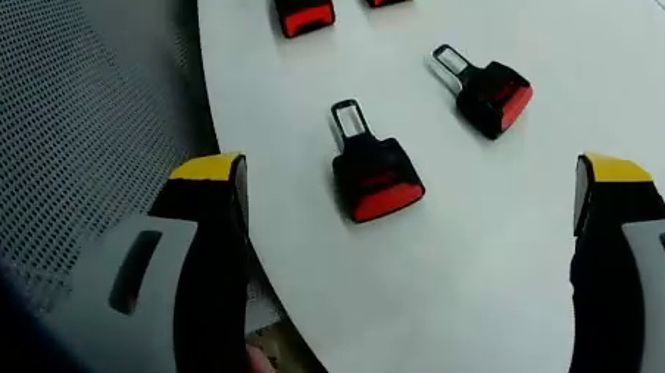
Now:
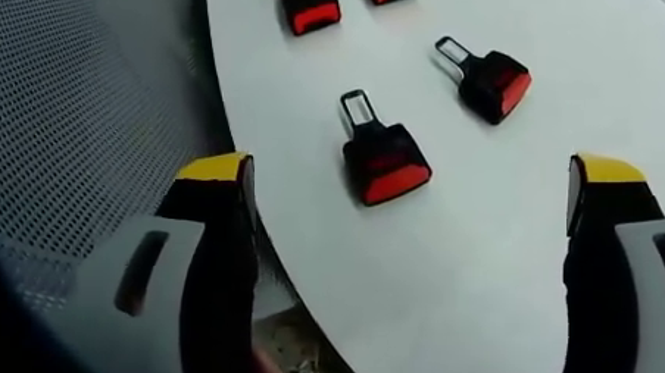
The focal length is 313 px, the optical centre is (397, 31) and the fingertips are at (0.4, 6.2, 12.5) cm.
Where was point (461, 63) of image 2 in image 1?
[459, 74]
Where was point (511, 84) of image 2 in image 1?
[511, 98]
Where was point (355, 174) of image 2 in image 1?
[345, 190]
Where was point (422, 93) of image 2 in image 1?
[418, 104]
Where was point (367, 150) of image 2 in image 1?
[357, 166]
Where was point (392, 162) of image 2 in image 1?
[383, 179]
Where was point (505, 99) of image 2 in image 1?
[504, 113]
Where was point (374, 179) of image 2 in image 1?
[365, 196]
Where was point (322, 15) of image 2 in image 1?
[316, 17]
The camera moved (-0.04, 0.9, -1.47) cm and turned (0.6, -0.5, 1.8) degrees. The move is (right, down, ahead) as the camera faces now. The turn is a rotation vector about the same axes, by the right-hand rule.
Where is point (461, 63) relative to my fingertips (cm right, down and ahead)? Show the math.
In image 1: (459, 74)
Lens distortion: small
Without the rotation = (459, 74) rotated by (-0.6, 0.5, -1.8) degrees = (463, 75)
Disparity in y = 75 − 63 = 12 px
Pixels from centre = 75 − 31 = 44 px
Depth = (focal length × move down − pixels from centre × move ahead) ÷ disparity = (313 × 0.9 − 44 × (-1.47)) ÷ 12 = (281.7 − (-64.68)) ÷ 12 = 346.38 ÷ 12 = 28.9 cm
Right of the camera = (x − centre x) × depth ÷ focal length = (461 − 397) × 28.9 ÷ 313 = 5.9 cm
Down from the camera = (y − centre y) × depth ÷ focal length = (63 − 31) × 28.9 ÷ 313 = 3.0 cm
Offset = (right, down, depth) − fingertips = (5.9, 3.0, 28.9) − (0.4, 6.2, 12.5) = (5.5, -3.2, 16.4) cm
Would the fingertips close on that exact spot? no
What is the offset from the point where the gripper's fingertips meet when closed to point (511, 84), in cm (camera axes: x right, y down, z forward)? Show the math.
In image 1: (511, 98)
Lens distortion: too large to triangulate
Depth ≈ 24.8 cm
Right of the camera ≈ 9.5 cm
Down from the camera ≈ 4.4 cm
Offset = (right, down, depth) − fingertips = (9.5, 4.4, 24.8) − (0.4, 6.2, 12.5) = (9.1, -1.8, 12.3) cm
Would the fingertips close on that exact spot? no
